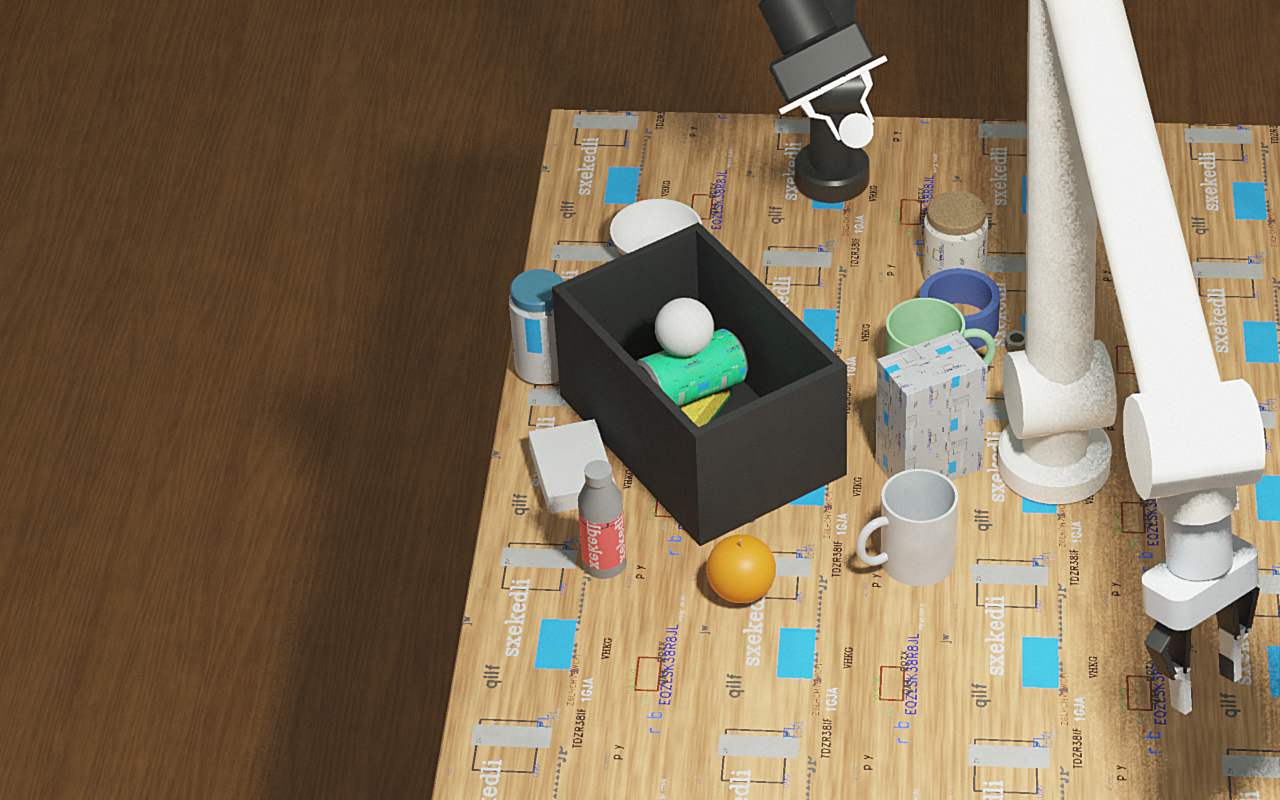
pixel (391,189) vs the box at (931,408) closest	box at (931,408)
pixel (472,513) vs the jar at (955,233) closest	jar at (955,233)
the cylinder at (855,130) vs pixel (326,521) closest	cylinder at (855,130)
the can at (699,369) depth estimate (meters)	3.60
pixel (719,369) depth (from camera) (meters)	3.61
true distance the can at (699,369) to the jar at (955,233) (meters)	0.38
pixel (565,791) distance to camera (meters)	3.29
